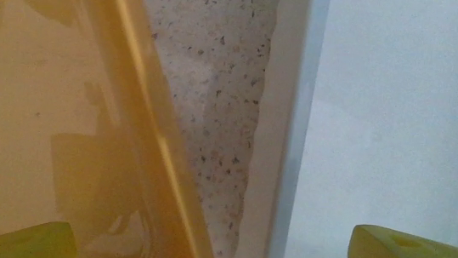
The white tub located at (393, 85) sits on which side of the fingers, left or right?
Right.

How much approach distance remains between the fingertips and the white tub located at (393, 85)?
~3.9 inches.

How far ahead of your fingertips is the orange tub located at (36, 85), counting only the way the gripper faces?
~2.6 inches.

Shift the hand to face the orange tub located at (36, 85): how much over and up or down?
3.0 inches left, 0.8 inches up.

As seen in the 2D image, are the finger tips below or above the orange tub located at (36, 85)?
Below.

